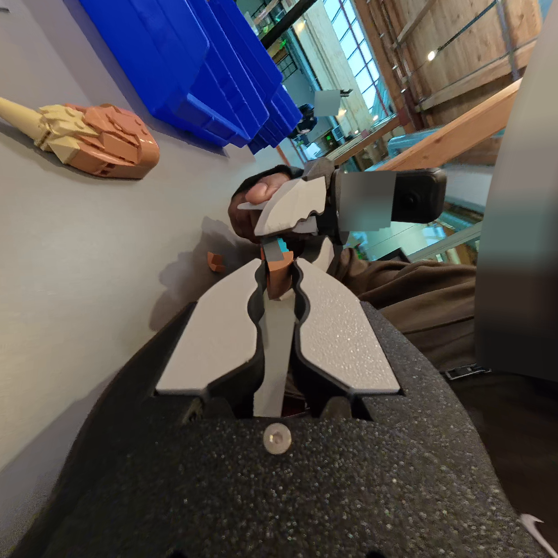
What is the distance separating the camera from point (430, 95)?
443.1cm

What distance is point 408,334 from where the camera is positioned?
0.262 m

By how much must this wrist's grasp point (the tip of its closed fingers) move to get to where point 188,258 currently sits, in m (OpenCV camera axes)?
(-0.084, -0.010, 0.073)

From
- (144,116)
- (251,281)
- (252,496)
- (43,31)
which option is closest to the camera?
(252,496)

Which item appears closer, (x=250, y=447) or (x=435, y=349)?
(x=250, y=447)

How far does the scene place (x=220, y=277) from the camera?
0.815 feet

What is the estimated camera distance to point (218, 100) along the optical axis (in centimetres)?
42.5

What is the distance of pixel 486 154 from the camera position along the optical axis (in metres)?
3.510

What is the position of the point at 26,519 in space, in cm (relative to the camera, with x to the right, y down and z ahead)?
(-8.9, 8.5, 8.3)

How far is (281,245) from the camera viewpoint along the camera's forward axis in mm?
141

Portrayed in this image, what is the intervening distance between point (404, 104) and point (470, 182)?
2.549 metres

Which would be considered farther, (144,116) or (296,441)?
(144,116)

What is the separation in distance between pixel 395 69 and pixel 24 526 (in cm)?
668.1

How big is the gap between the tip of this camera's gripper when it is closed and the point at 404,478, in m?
0.113

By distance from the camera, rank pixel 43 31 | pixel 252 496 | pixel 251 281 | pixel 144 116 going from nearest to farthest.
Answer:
1. pixel 252 496
2. pixel 251 281
3. pixel 43 31
4. pixel 144 116

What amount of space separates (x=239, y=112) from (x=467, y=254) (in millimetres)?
4840

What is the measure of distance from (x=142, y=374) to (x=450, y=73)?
5735 millimetres

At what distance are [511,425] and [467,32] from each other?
203.67 inches

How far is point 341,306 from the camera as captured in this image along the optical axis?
0.092m

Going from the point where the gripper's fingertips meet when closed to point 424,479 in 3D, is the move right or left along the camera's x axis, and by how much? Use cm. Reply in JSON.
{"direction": "right", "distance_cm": 2.8}

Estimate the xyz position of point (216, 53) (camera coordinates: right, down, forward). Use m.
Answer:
(-0.108, -0.390, 0.405)

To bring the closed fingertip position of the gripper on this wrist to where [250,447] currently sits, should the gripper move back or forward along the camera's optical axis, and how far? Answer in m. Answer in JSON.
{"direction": "back", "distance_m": 0.096}

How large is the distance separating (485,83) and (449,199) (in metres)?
1.442

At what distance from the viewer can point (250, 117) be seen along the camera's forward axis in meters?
0.423

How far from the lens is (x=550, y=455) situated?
0.161 meters

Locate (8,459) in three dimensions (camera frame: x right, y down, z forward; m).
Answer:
(-0.098, 0.066, 0.085)

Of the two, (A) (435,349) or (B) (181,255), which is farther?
(A) (435,349)
